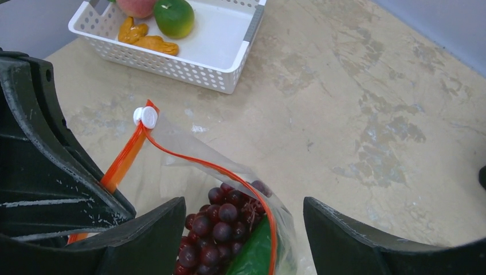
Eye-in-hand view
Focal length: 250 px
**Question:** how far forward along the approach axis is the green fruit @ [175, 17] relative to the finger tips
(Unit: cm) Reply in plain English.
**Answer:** Along where the gripper points, the separation between its tips and the green fruit @ [175, 17] is 39.8 centimeters.

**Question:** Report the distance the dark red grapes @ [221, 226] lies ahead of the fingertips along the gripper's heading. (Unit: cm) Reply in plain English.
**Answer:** The approach-axis offset between the TCP and the dark red grapes @ [221, 226] is 5.1 centimeters.

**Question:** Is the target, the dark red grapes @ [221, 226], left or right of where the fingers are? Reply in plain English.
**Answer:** Measured against the claw, the dark red grapes @ [221, 226] lies left.

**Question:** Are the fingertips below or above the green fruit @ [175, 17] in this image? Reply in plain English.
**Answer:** The fingertips appear below the green fruit @ [175, 17] in the image.

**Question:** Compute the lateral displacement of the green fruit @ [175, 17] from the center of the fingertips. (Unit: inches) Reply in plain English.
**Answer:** With respect to the gripper tips, the lateral displacement of the green fruit @ [175, 17] is 4.8 inches left.

